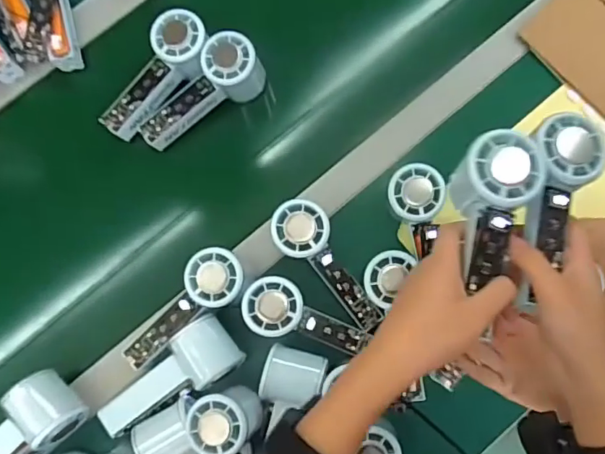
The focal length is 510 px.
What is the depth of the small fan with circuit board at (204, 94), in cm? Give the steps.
Edges: (139, 131), (262, 63)
Real span ≈ 15.5 cm
Span in the image = √((262 − 139)² + (131 − 63)²) = 141 px
Distance = focal length × real span / span in the image = 510 × 15.5 / 141 = 56.1 cm
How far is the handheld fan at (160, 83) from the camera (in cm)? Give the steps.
Edges: (195, 13), (123, 141)
Real span ≈ 16.2 cm
Span in the image = √((195 − 123)² + (141 − 13)²) = 147 px
Distance = focal length × real span / span in the image = 510 × 16.2 / 147 = 56.2 cm
